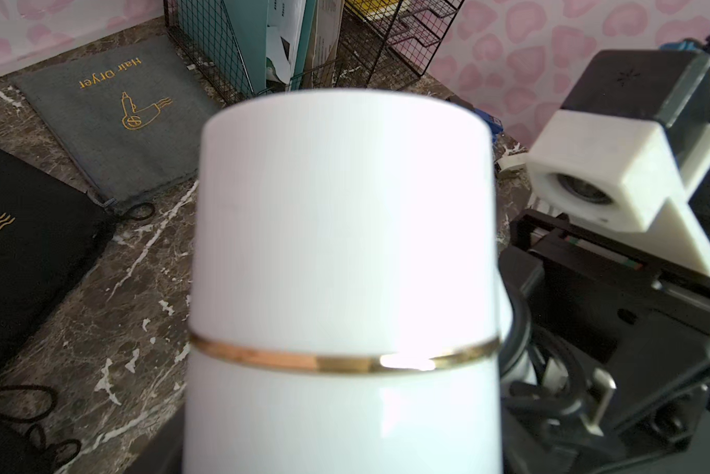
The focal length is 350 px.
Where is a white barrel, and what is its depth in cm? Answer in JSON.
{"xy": [345, 377], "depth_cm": 5.5}
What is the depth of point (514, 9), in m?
0.686
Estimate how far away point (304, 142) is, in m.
0.057
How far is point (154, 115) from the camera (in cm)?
49.2
